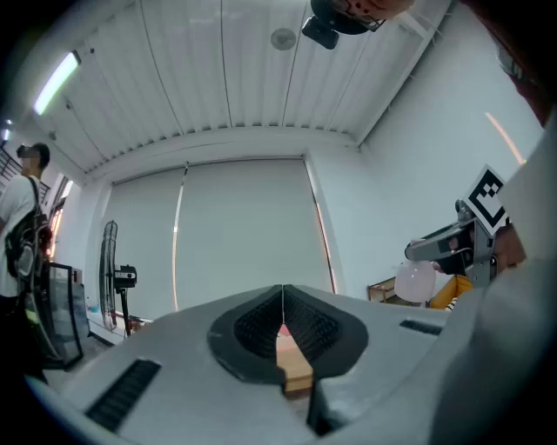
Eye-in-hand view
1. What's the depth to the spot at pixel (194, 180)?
1.543 metres
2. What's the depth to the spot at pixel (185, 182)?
1.520 metres
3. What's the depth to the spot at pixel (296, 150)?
1.810 metres
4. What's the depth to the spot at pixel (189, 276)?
1.171 metres
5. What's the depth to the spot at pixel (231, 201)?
1.512 metres
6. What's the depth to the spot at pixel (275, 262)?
1.353 metres
